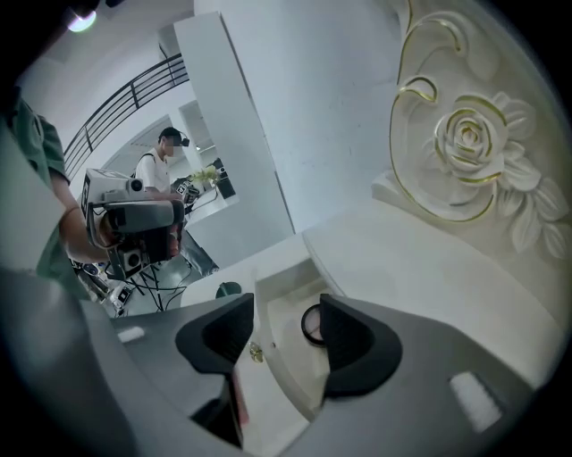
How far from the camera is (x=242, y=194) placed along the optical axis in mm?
721

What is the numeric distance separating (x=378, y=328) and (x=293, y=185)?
1.899ft

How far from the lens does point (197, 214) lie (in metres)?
0.79

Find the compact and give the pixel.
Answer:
(312,323)

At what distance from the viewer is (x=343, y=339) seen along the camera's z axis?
68 millimetres

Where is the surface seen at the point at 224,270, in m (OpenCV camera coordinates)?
(-0.139, 0.099, 0.284)

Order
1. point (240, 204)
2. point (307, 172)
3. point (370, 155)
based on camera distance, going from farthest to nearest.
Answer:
point (240, 204)
point (307, 172)
point (370, 155)

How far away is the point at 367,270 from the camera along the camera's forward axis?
0.11 metres

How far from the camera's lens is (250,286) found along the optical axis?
0.23m

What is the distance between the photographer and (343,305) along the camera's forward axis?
7.9 cm

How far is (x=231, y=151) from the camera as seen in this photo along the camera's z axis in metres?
0.59

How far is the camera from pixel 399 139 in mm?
97

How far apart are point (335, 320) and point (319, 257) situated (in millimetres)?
69

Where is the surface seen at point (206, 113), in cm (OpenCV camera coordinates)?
(-37.4, -53.3, 46.3)

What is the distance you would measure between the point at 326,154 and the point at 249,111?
533 millimetres

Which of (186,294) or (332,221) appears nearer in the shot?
(332,221)

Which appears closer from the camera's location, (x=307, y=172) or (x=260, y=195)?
(x=307, y=172)

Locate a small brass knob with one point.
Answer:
(256,352)

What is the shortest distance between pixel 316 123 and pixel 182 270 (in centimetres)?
250.3
